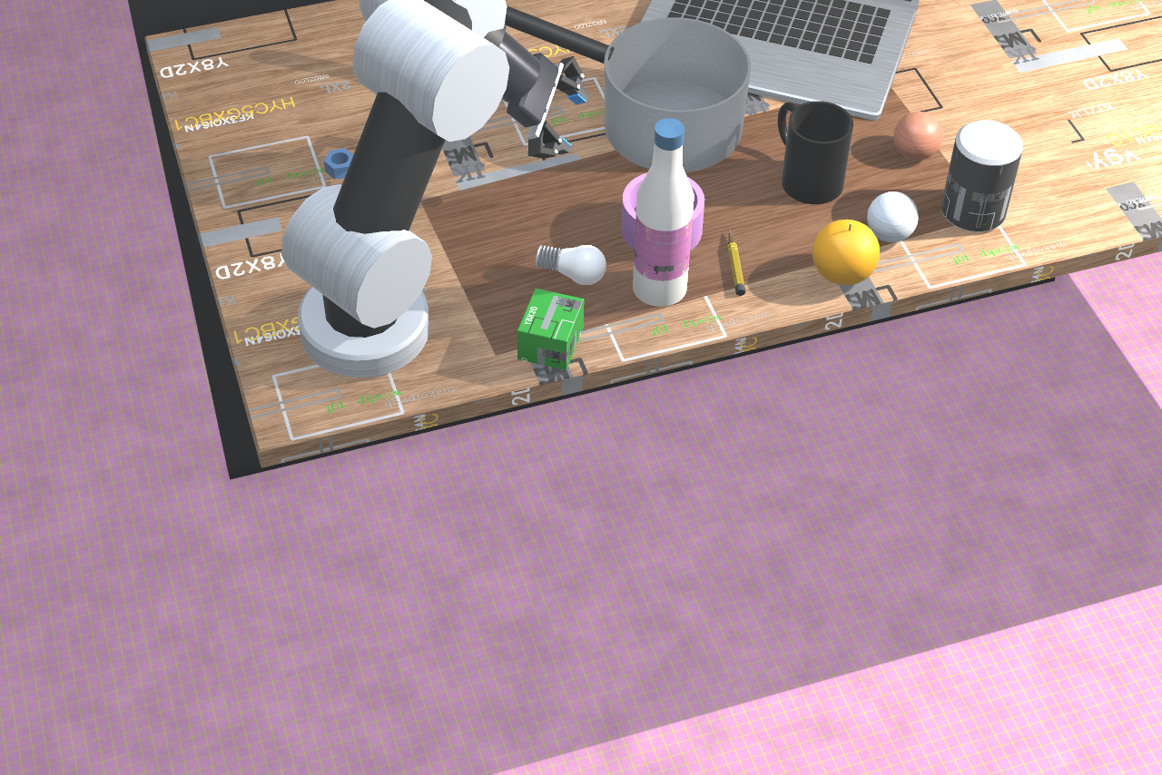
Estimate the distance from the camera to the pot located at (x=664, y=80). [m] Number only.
2.29
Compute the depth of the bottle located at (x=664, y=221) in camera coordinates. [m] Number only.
1.95
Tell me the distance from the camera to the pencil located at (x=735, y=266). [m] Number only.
2.07
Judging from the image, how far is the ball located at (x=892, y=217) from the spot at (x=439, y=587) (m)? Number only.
1.10
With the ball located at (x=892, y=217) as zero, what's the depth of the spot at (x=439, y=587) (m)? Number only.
0.81
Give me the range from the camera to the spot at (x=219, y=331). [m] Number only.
2.76
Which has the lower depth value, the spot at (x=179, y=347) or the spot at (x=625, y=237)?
spot at (x=625, y=237)
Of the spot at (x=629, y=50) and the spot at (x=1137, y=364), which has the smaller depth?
spot at (x=629, y=50)
